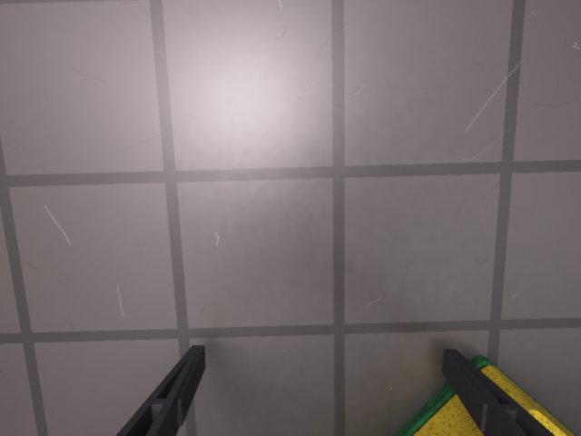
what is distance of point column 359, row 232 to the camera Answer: 13.1 cm from the camera.
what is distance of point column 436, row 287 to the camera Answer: 13.4 cm from the camera.
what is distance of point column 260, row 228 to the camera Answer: 13.0 cm from the camera.
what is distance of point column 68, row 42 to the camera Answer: 11.9 cm from the camera.
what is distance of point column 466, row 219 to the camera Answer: 13.0 cm from the camera.
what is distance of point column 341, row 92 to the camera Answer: 12.2 cm from the camera.
